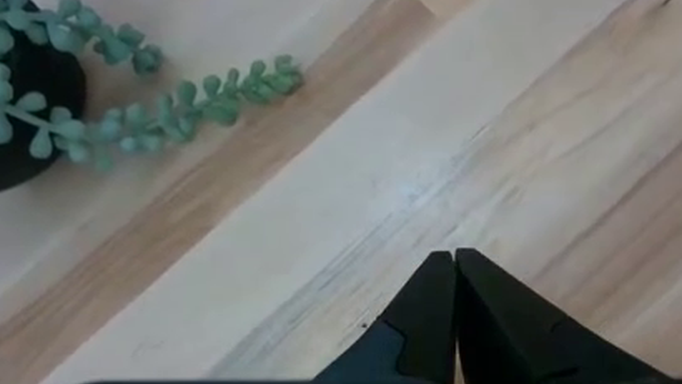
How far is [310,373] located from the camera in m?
0.207

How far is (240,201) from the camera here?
22.9 centimetres

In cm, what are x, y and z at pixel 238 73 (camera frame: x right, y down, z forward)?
(-4.4, -5.2, 24.1)

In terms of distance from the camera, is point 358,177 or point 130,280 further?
point 130,280

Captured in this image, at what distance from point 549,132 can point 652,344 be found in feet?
0.273

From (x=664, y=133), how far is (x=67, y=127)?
21.9 centimetres

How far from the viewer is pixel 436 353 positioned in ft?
0.208

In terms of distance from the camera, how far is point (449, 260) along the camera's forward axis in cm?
9.8

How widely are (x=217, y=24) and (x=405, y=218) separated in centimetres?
12.5

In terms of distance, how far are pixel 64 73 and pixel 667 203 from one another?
0.790ft

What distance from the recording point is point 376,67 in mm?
222

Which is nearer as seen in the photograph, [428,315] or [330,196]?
[428,315]

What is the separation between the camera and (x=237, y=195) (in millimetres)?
230

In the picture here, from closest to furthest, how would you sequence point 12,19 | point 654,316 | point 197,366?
point 654,316 < point 12,19 < point 197,366

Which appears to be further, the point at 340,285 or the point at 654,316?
the point at 340,285

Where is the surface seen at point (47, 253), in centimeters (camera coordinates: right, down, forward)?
(-12.8, 2.7, 25.1)

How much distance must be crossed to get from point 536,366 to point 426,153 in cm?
15.4

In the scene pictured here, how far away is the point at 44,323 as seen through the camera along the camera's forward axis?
0.245 m

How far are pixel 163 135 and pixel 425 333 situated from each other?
0.192 metres

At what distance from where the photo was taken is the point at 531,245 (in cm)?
19.1

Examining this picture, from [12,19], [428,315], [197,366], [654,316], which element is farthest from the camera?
[197,366]

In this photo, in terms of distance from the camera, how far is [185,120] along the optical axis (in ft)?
0.765

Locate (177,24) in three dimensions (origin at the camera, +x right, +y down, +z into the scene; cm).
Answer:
(-7.5, -7.8, 25.6)
